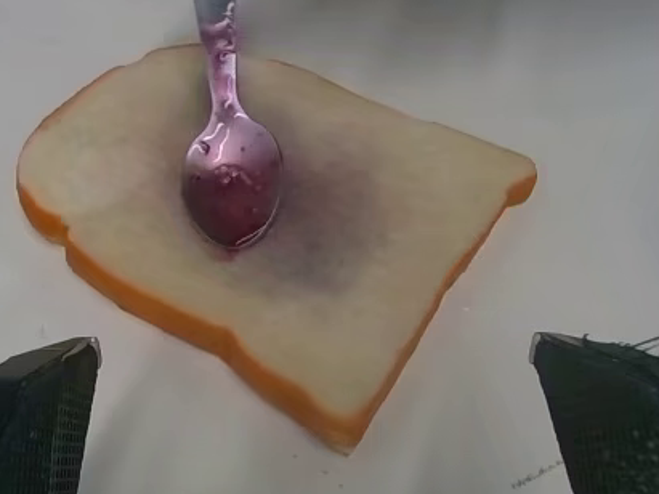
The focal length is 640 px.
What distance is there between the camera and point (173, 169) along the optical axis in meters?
0.186

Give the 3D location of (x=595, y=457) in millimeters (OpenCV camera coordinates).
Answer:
(35, 28, 86)

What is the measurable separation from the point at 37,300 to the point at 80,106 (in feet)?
0.237

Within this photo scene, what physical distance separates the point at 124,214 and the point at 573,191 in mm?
134

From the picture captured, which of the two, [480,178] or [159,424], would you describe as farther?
[480,178]

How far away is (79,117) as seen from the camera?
0.200 metres

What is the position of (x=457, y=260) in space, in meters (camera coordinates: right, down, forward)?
(0.034, 0.004, 0.173)

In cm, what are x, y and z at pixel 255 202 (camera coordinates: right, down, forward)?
(-2.0, -1.2, 17.3)

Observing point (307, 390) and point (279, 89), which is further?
point (279, 89)

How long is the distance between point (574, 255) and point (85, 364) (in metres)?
0.141

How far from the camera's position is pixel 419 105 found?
0.227m

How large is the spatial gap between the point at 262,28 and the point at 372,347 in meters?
0.153

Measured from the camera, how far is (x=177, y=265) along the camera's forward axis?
164 mm

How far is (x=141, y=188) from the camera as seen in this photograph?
0.181 metres

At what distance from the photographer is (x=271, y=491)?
0.446 feet

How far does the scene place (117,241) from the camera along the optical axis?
0.168 meters

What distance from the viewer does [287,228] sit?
17.5 cm

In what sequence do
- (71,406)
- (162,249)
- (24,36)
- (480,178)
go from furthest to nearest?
(24,36) → (480,178) → (162,249) → (71,406)

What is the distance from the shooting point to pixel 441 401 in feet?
0.503

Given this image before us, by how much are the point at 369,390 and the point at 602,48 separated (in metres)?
0.178

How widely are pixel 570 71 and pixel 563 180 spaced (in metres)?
0.058

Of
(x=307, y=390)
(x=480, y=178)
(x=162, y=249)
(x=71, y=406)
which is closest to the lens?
(x=71, y=406)
